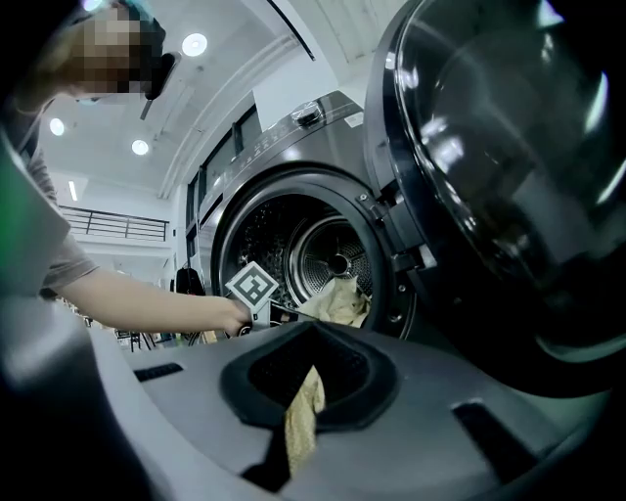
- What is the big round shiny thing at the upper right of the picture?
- An open glass door
- In this picture, how far from the camera is point x=400, y=338? (in cm) Answer in a sentence.
- Seen from the camera, point x=400, y=338 lies at a depth of 17.3 cm.
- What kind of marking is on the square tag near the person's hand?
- A black and white geometric pattern
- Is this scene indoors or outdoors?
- Indoors
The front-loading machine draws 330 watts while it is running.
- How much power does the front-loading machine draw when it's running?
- It draws 330 watts.
